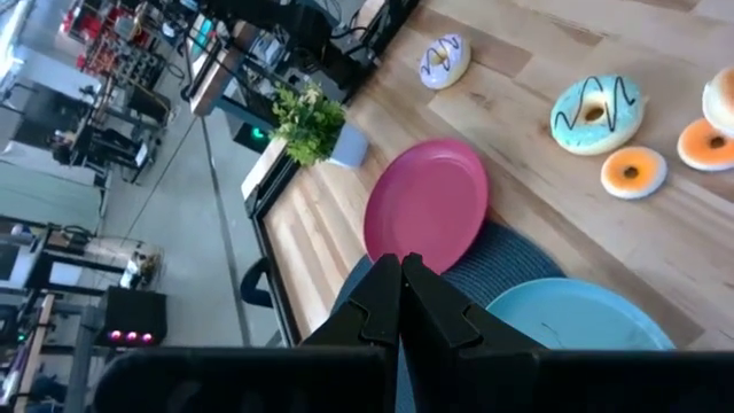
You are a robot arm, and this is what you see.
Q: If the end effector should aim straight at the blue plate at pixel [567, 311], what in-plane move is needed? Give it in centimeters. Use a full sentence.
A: To center the blue plate at pixel [567, 311] on the tool axis, the gripper moves 17.2 cm right and 15.0 cm down.
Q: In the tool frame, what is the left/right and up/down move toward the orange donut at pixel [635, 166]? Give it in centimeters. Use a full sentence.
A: In gripper coordinates, pointing the fingers straight at the orange donut at pixel [635, 166] calls for a shift of 23.4 cm right and 2.3 cm down.
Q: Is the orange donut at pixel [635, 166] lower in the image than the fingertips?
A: No.
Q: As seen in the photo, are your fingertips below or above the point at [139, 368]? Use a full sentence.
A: The fingertips appear above the point at [139, 368] in the photo.
